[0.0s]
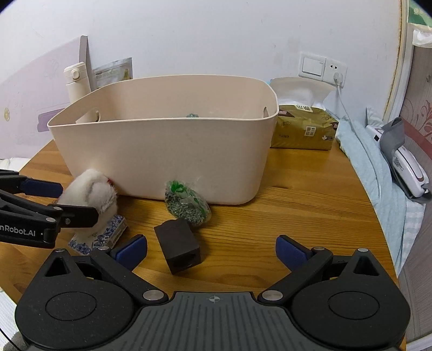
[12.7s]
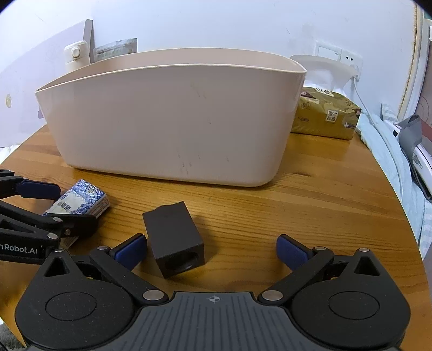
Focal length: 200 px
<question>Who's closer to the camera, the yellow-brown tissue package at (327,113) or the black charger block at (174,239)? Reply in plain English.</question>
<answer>The black charger block is nearer the lens.</answer>
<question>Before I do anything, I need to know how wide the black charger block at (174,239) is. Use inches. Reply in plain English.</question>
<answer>Around 1.3 inches across.</answer>
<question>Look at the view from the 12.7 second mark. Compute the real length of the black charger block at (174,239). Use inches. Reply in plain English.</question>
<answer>I'd say 2.0 inches.</answer>
